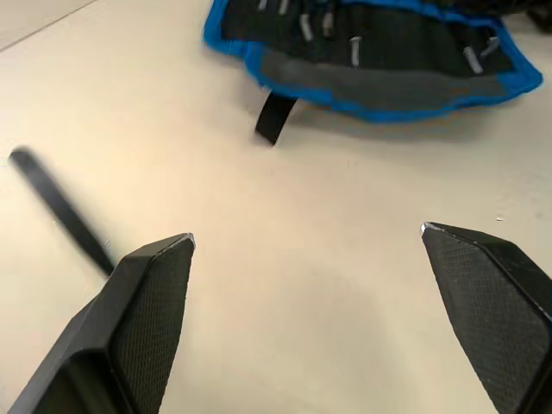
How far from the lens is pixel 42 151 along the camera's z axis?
180mm

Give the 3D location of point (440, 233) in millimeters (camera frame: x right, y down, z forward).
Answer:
(44, 7, 90)

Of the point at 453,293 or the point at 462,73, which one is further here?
the point at 462,73

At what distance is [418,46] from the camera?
22.3cm

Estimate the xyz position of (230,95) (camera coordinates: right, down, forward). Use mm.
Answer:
(-28, -67, 204)

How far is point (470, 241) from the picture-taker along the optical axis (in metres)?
0.078

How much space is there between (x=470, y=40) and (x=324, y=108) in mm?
121

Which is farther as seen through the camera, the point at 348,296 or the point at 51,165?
the point at 51,165

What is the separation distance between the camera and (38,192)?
0.166 m

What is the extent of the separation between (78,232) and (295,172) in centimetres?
10.8

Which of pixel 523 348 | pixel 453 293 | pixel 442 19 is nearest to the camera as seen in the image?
pixel 523 348

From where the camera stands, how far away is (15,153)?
0.179 m

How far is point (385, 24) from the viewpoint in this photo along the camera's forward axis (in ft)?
0.760

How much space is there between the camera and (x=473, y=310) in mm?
76

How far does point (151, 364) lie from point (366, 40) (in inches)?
8.87

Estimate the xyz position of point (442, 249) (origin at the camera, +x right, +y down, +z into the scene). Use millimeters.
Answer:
(44, 12, 90)

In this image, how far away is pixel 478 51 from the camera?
0.227 meters

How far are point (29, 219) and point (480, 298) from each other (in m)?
0.183

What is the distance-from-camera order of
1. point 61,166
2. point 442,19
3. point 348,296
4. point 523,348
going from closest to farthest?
point 523,348 → point 348,296 → point 61,166 → point 442,19

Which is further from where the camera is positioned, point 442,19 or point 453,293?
point 442,19

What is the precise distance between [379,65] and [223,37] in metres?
0.102

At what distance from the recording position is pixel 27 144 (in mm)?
182
